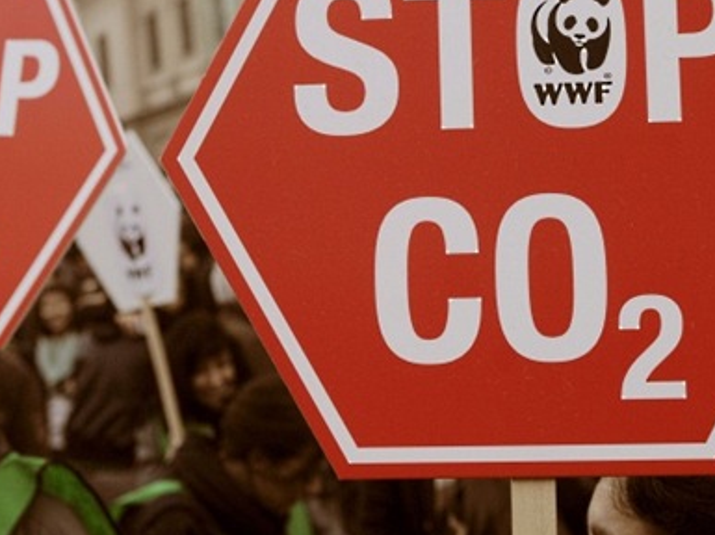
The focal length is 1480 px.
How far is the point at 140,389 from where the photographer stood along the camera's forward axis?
570 cm

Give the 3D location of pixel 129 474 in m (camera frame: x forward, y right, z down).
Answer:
(5.83, -0.90, 0.82)

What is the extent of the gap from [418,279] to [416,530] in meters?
2.69

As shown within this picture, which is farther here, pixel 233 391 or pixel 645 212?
pixel 233 391

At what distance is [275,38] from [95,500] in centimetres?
112

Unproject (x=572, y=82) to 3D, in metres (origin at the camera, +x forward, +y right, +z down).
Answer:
(1.40, 0.20, -0.17)

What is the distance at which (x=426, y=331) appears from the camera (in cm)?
138

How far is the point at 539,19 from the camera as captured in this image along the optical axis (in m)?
1.40

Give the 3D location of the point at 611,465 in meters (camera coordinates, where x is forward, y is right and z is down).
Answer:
(1.36, 0.23, 0.18)

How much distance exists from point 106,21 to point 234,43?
25.0 m

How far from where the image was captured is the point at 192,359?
462 cm

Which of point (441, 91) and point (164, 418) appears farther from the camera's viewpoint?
point (164, 418)

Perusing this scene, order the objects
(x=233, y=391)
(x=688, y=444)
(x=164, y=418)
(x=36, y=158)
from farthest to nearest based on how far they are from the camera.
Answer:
(x=164, y=418) → (x=233, y=391) → (x=36, y=158) → (x=688, y=444)

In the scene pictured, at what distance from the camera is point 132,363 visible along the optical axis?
18.6 ft

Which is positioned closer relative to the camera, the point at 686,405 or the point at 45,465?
the point at 686,405

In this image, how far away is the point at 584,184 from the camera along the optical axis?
139 cm

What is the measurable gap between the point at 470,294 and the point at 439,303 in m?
0.03

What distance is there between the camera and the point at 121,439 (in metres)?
5.74

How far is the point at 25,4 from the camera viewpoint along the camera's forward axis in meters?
2.08

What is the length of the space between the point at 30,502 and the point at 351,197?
1.02m

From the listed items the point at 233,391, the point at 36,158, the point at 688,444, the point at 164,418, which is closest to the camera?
the point at 688,444

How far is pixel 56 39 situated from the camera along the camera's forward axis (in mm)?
2067

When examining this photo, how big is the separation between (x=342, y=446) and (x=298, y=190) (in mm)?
246
